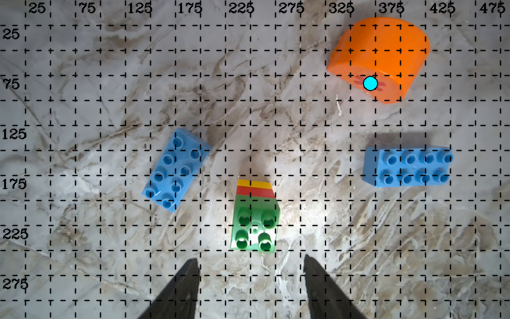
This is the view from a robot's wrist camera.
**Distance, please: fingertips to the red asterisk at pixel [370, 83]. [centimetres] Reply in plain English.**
15 centimetres.

